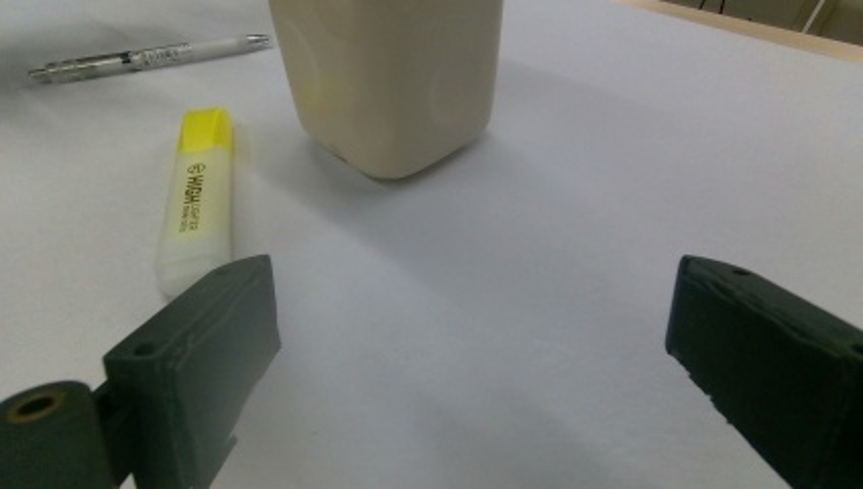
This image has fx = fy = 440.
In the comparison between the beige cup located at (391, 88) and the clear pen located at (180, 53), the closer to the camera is the beige cup.
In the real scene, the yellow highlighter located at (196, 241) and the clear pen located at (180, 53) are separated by 20.7 centimetres, point to point.
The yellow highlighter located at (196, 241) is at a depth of 16.2 centimetres.
